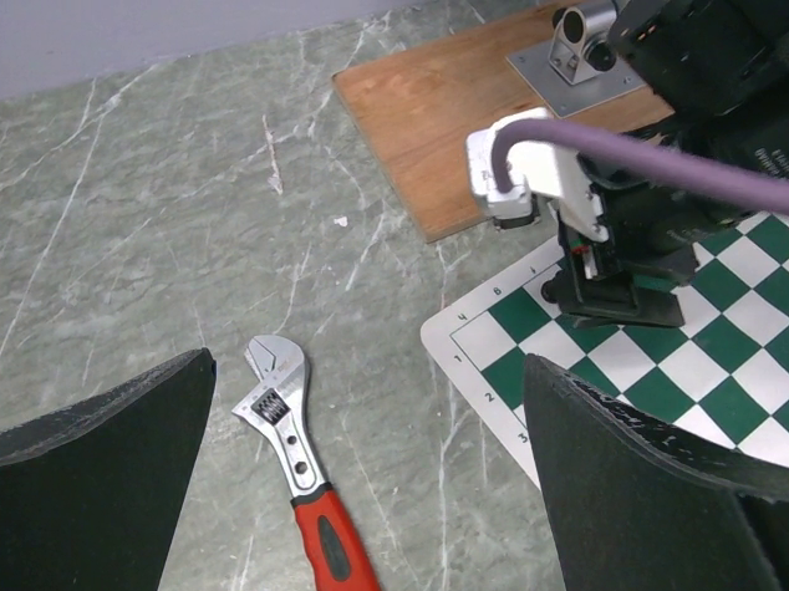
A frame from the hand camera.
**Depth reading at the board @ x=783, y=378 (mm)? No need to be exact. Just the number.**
393

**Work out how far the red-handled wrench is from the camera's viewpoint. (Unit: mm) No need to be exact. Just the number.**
386

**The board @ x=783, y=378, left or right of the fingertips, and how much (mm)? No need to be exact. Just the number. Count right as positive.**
297

